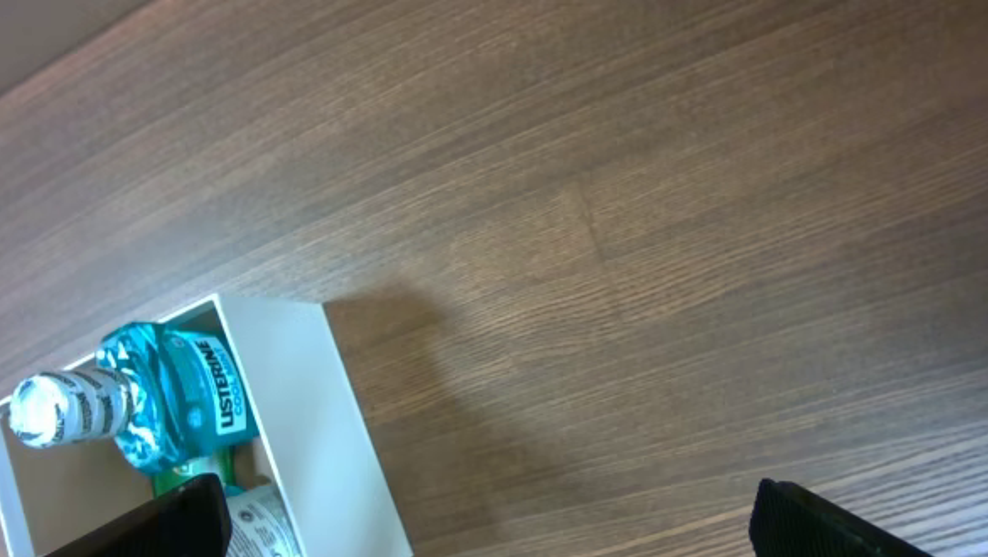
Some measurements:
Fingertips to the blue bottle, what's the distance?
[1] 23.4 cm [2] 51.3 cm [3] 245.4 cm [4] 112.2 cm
[1]
